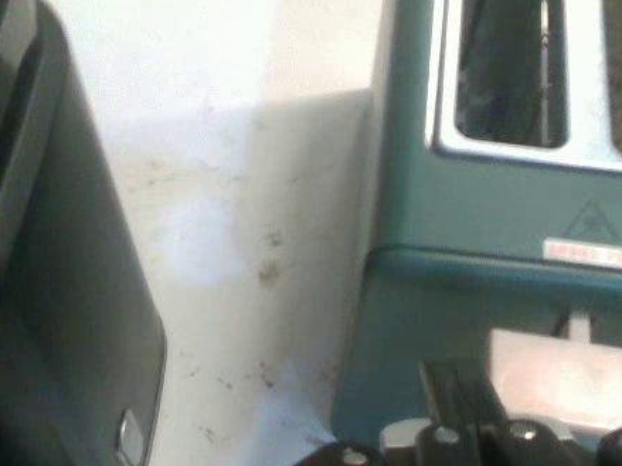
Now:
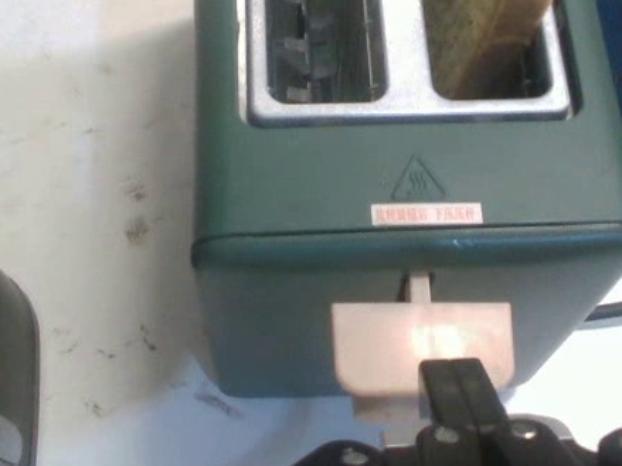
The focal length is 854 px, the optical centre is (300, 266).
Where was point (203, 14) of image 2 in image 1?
[397, 54]
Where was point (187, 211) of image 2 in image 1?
[319, 263]
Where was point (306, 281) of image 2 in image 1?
[468, 305]
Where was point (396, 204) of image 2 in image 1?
[568, 242]
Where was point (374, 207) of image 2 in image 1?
[547, 241]
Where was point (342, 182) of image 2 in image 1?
[517, 214]
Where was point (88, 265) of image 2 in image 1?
[220, 298]
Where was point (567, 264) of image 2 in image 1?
out of view
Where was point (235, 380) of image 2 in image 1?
[354, 421]
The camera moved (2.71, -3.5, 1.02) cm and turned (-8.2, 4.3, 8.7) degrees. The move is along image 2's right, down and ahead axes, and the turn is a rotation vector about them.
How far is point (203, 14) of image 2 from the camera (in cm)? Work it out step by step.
In image 1: (397, 54)
Lens distortion: small
Without the rotation = (397, 54) rotated by (8.2, -4.3, -8.7) degrees = (292, -88)
Parallax in y = -88 - 14 = -102 px
Pixels from centre = -88 - 266 = -354 px
Depth = (focal length * move down - pixels from centre * move ahead) / parallax = (854 * (-3.5) - (-354) * 1.02) / (-102) = (-2989 - (-361.08)) / (-102) = -2627.92 / (-102) = 25.8 cm
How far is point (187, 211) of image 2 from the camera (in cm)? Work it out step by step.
In image 1: (319, 263)
Lens distortion: small
Without the rotation = (319, 263) rotated by (8.2, -4.3, -8.7) degrees = (245, 142)
Parallax in y = 142 - 211 = -69 px
Pixels from centre = 142 - 266 = -124 px
Depth = (focal length * move down - pixels from centre * move ahead) / parallax = (854 * (-3.5) - (-124) * 1.02) / (-69) = (-2989 - (-126.48)) / (-69) = -2862.52 / (-69) = 41.5 cm
